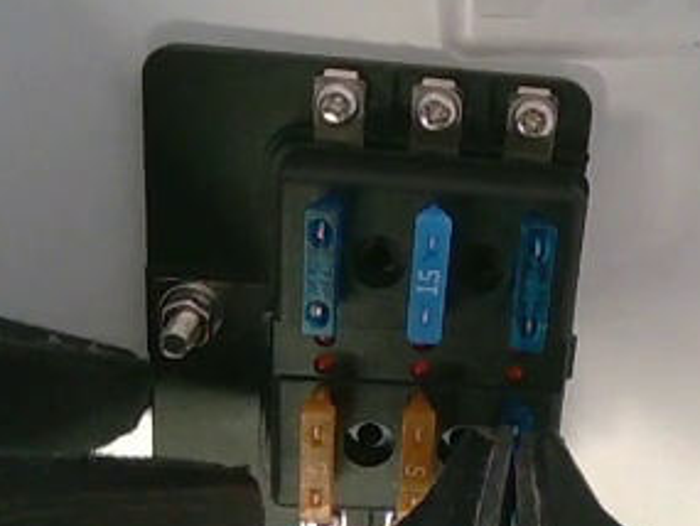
Checking: how far is pixel [6, 411] from my camera right now?
[A] 15.4 cm
[B] 7.4 cm
[C] 32.2 cm
[A] 15.4 cm

Pixel [151, 259] — depth?
[A] 16.3 cm
[B] 33.0 cm
[A] 16.3 cm

distance from pixel [654, 114] to pixel [84, 129]?
[A] 5.8 cm
[B] 13.8 cm
[C] 8.9 cm
[D] 21.3 cm
[C] 8.9 cm

What's the camera depth reading for pixel [494, 160]?
[A] 10.3 cm
[B] 14.9 cm
[B] 14.9 cm

Give me the depth of pixel [654, 114].
[A] 5.5 cm
[B] 3.3 cm
[C] 9.1 cm
[D] 15.1 cm
[D] 15.1 cm

How far off is pixel [6, 411] from pixel [494, 160]?
[A] 4.0 cm
[B] 8.3 cm
[C] 2.8 cm
[D] 5.7 cm
[B] 8.3 cm

Say whether pixel [84, 129] is located less than 20 cm from the camera that shot this.
[A] Yes
[B] No
[A] Yes

I'm wondering how far pixel [151, 259] is from pixel [33, 13].
[A] 5.7 cm
[B] 4.0 cm
[C] 8.0 cm
[D] 2.8 cm
[B] 4.0 cm

